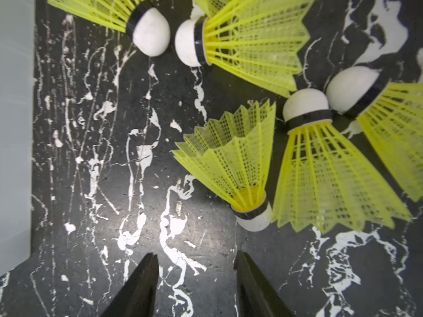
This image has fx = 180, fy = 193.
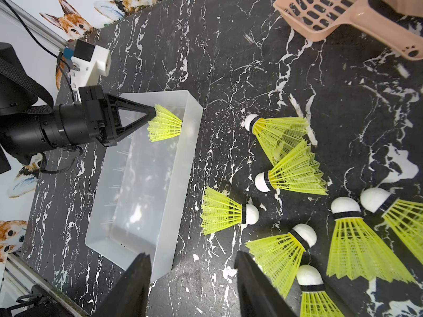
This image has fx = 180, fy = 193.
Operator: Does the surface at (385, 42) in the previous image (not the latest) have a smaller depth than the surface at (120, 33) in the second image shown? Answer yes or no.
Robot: Yes
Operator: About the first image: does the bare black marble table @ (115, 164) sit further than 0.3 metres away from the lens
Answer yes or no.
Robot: No
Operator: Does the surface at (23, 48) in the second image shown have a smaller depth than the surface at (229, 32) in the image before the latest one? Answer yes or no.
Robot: No
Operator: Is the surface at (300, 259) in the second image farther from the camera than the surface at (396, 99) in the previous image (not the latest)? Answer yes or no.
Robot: Yes
